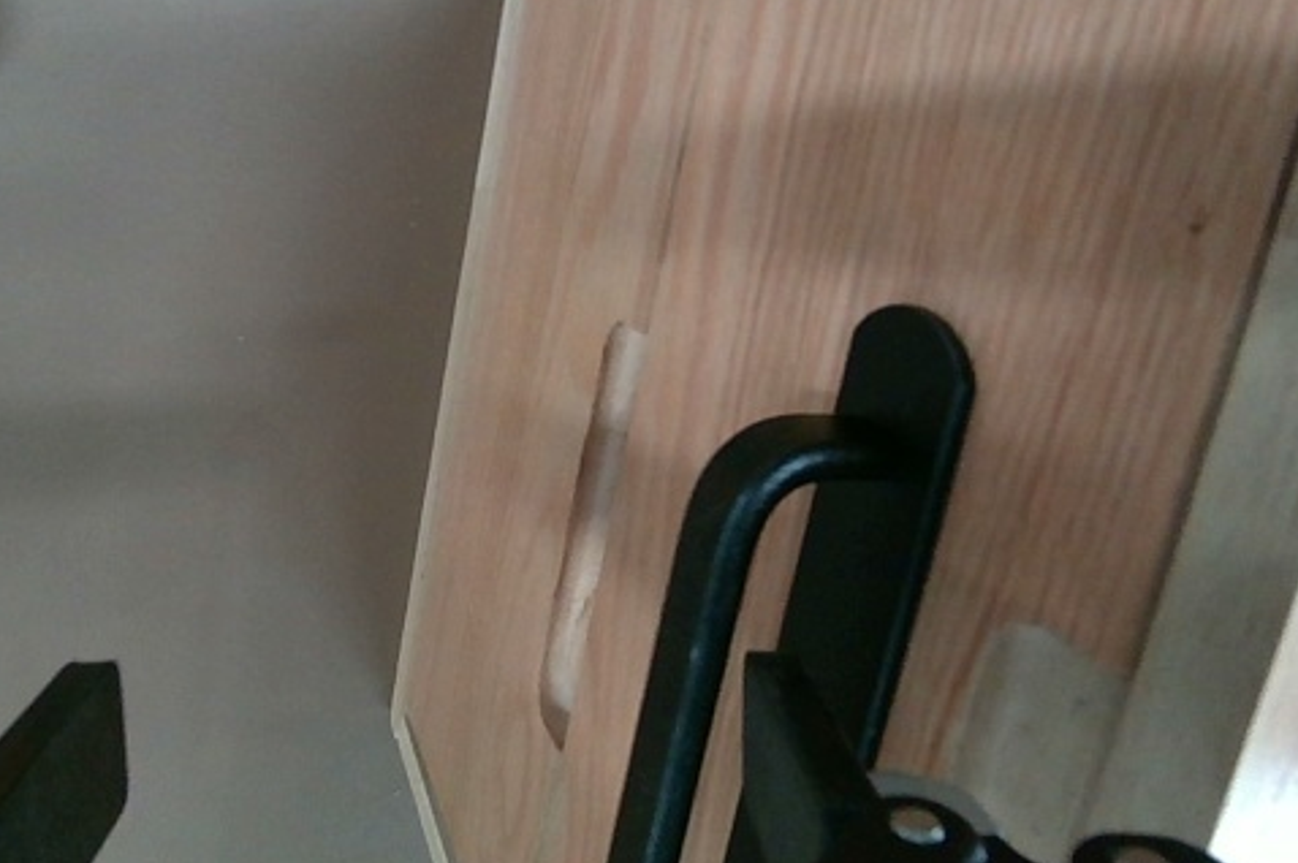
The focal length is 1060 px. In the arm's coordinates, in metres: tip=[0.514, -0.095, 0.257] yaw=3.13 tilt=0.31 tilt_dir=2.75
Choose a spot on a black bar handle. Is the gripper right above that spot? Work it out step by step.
Black bar handle: pixel (796, 628)
Spot straight below the gripper: (273, 251)
Error right in the picture ≈ 0.070 m
Error up in the picture ≈ -0.019 m
Picture right, in the arm's axes = (cos(yaw), sin(yaw)) = (cos(3.13), sin(3.13)) = (-1.000, 0.012)
Picture up, in the arm's axes = (-sin(yaw), cos(yaw)) = (-0.012, -1.000)
Move = error right × picture right + error up × picture up = 0.070 × (-1.000, 0.012) + (-0.019) × (-0.012, -1.000) = (-0.070, 0.020) m
Goal = tip + move = (0.514, -0.095) + (-0.070, 0.020) = (0.444, -0.075) m
Distance to move = √((-0.070)² + 0.020²) = 0.073 m
Lined up (within 0.02 m)? 0.073 ≥ 0.02, so no
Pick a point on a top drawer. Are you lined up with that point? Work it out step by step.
Top drawer: pixel (935, 354)
Spot straight below the gripper: (273, 251)
Error right in the picture ≈ 0.083 m
Error up in the picture ≈ 0.038 m (as if seen from straight overhead; perspective puts the point's pixel below the landing spot)
Picture right, in the arm's axes = (cos(yaw), sin(yaw)) = (cos(3.13), sin(3.13)) = (-1.000, 0.012)
Picture up, in the arm's axes = (-sin(yaw), cos(yaw)) = (-0.012, -1.000)
Move = error right × picture right + error up × picture up = 0.083 × (-1.000, 0.012) + 0.038 × (-0.012, -1.000) = (-0.083, -0.037) m
Goal = tip + move = (0.514, -0.095) + (-0.083, -0.037) = (0.431, -0.132) m
Distance to move = √((-0.083)² + (-0.037)²) = 0.091 m
Lined up (within 0.02 m)? 0.091 ≥ 0.02, so no
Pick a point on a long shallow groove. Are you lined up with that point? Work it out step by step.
Long shallow groove: pixel (593, 530)
Spot straight below the gripper: (273, 251)
Error right in the picture ≈ 0.069 m
Error up in the picture ≈ -0.050 m
Picture right, in the arm's axes = (cos(yaw), sin(yaw)) = (cos(3.13), sin(3.13)) = (-1.000, 0.012)
Picture up, in the arm's axes = (-sin(yaw), cos(yaw)) = (-0.012, -1.000)
Move = error right × picture right + error up × picture up = 0.069 × (-1.000, 0.012) + (-0.050) × (-0.012, -1.000) = (-0.068, 0.051) m
Goal = tip + move = (0.514, -0.095) + (-0.068, 0.051) = (0.446, -0.044) m
Distance to move = √((-0.068)² + 0.051²) = 0.085 m
Lined up (within 0.02 m)? 0.085 ≥ 0.02, so no
